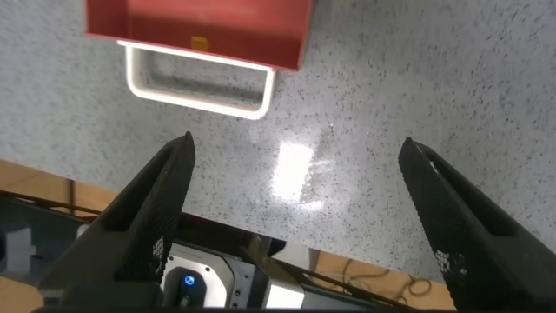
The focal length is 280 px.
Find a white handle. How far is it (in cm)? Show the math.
Pixel: (151, 94)
Edge pixels: (125, 67), (272, 95)
Size in the image = √((272 - 125)² + (95 - 67)²) = 150 px
Actual size ≈ 15.0 cm
Distance = focal length × actual size / size in the image = 280 × 15.0 / 150 = 28.0 cm
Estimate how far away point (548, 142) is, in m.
0.277
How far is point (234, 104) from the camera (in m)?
0.315
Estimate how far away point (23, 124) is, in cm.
36.5
